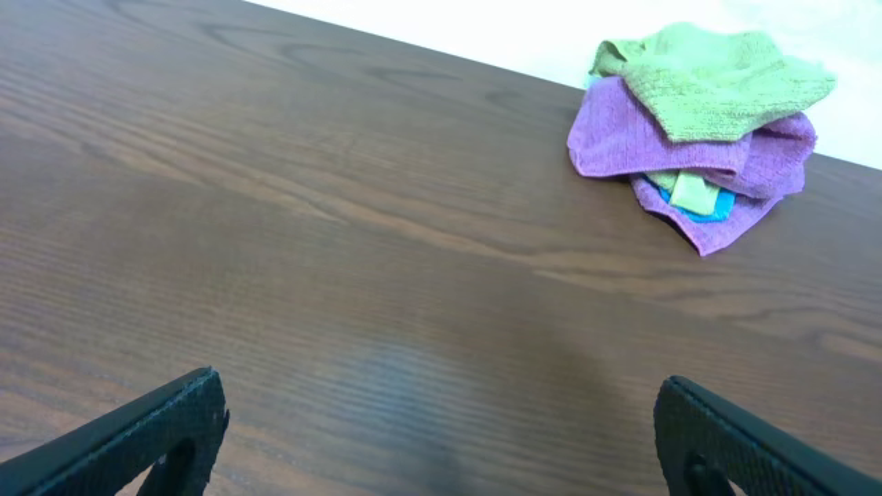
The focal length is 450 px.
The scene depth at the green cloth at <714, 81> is 0.377 m.
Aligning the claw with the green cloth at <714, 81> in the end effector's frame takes 0.234 m right and 0.042 m up.
